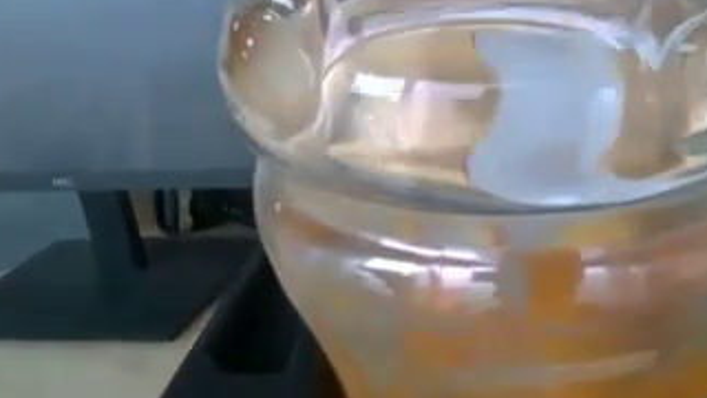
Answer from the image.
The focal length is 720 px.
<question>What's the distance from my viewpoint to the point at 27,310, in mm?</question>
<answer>~676 mm</answer>
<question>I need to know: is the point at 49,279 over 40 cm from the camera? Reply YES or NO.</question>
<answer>YES</answer>
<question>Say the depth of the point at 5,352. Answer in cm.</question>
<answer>~63.0 cm</answer>
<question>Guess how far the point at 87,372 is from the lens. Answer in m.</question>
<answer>~0.577 m</answer>
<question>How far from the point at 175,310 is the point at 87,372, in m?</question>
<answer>~0.080 m</answer>
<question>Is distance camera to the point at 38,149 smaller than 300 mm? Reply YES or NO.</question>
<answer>NO</answer>
